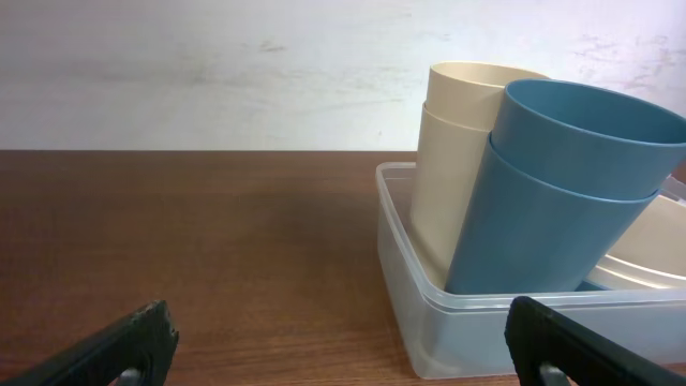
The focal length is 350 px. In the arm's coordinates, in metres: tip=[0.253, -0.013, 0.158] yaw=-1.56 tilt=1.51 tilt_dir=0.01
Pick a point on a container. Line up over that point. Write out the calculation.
Container: at (430, 311)
Spot straight below the gripper: below the image
Gap right in the image ≈ 0.059 m
Gap up in the image ≈ 0.087 m
Image right, in the arm's axes = (cos(yaw), sin(yaw)) = (cos(-1.56), sin(-1.56)) = (0.011, -1.000)
Image up, in the arm's axes = (-sin(yaw), cos(yaw)) = (1.000, 0.011)
Move = gap right × image right + gap up × image up = 0.059 × (0.011, -1.000) + 0.087 × (1.000, 0.011) = (0.088, -0.058) m
Goal = tip + move = (0.253, -0.013) + (0.088, -0.058) = (0.341, -0.071) m
Distance to move = √(0.088² + (-0.058)²) = 0.105 m
Lined up to begin with (within 0.02 m)? 0.105 ≥ 0.02, so no
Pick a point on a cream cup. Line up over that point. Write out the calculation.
Cream cup: at (450, 161)
Spot straight below the gripper: below the image
Gap right in the image ≈ 0.081 m
Gap up in the image ≈ 0.172 m
Image right, in the arm's axes = (cos(yaw), sin(yaw)) = (cos(-1.56), sin(-1.56)) = (0.011, -1.000)
Image up, in the arm's axes = (-sin(yaw), cos(yaw)) = (1.000, 0.011)
Move = gap right × image right + gap up × image up = 0.081 × (0.011, -1.000) + 0.172 × (1.000, 0.011) = (0.173, -0.079) m
Goal = tip + move = (0.253, -0.013) + (0.173, -0.079) = (0.426, -0.092) m
Distance to move = √(0.173² + (-0.079)²) = 0.190 m
Lined up to begin with (within 0.02 m)? 0.190 ≥ 0.02, so no
